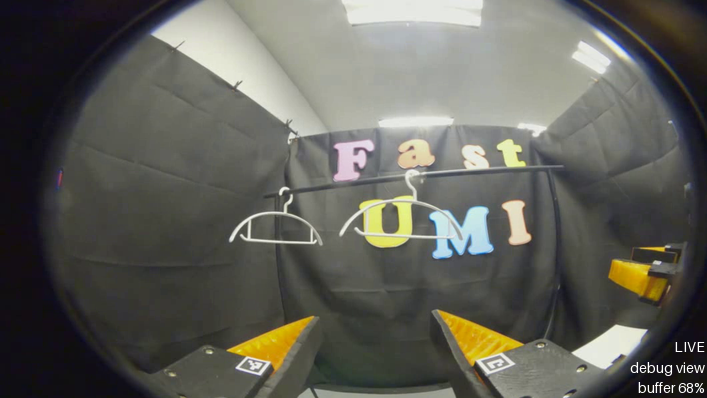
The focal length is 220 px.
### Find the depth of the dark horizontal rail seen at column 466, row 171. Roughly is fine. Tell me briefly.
54 centimeters.

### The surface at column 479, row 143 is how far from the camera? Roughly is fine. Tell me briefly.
About 119 centimeters from the camera.

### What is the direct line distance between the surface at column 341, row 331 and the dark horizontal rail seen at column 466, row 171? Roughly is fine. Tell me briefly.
Roughly 111 centimeters.

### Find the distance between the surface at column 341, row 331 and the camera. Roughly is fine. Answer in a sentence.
Its depth is about 99 centimeters.

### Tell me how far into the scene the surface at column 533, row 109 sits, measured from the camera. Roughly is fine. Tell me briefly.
Approximately 184 centimeters.

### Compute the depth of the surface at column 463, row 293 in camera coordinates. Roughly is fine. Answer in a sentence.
The camera is 86 centimeters from the surface at column 463, row 293.

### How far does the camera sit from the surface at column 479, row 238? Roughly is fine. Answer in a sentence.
The camera is 95 centimeters from the surface at column 479, row 238.

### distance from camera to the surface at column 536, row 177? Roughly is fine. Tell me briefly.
91 centimeters from the camera.

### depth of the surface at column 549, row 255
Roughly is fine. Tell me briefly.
Close to 72 centimeters.

